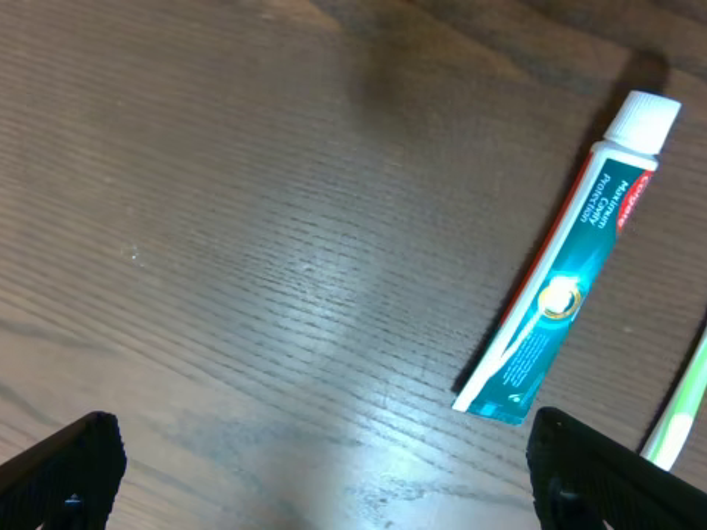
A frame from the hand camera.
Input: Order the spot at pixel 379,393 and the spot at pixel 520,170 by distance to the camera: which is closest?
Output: spot at pixel 520,170
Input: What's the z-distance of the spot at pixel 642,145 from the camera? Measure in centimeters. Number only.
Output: 16.8
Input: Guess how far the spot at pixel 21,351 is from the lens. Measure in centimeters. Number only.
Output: 26.0
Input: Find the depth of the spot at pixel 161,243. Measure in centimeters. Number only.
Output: 22.6
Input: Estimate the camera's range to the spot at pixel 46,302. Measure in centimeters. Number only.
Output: 24.7
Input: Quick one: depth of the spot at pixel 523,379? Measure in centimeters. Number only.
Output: 20.8
